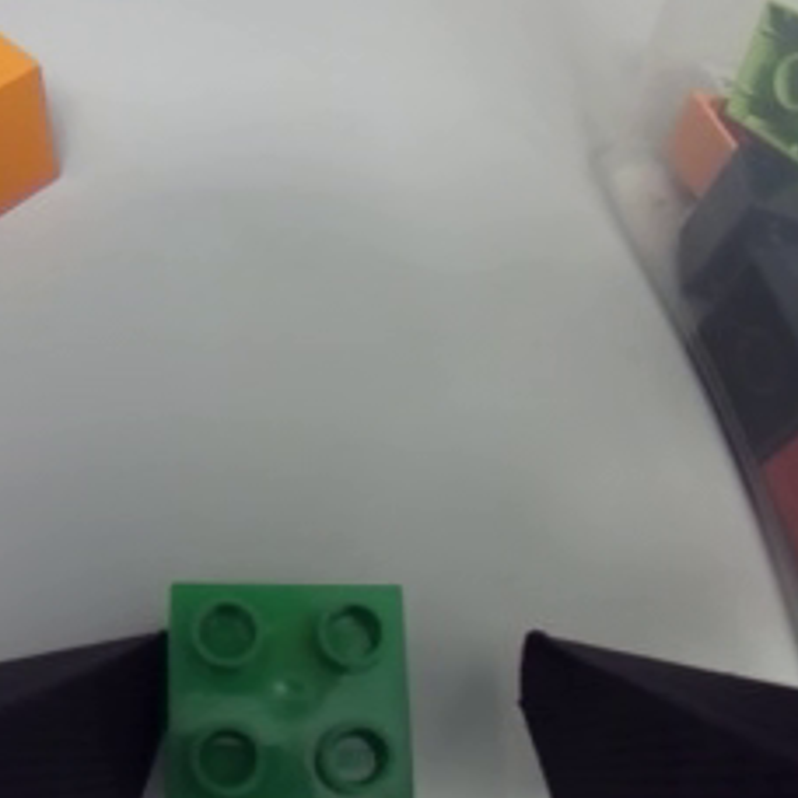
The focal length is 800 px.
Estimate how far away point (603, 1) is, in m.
0.22
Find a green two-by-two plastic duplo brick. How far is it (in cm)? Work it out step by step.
Position in the image: (288, 698)
Opposite edges: (169, 700), (407, 700)
Apparent size = 407 − 169 = 238 px
True size ≈ 3.1 cm
Depth = focal length × true size ÷ apparent size = 800 × 3.1 ÷ 238 = 10.4 cm
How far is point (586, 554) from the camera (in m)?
0.14
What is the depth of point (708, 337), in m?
0.15
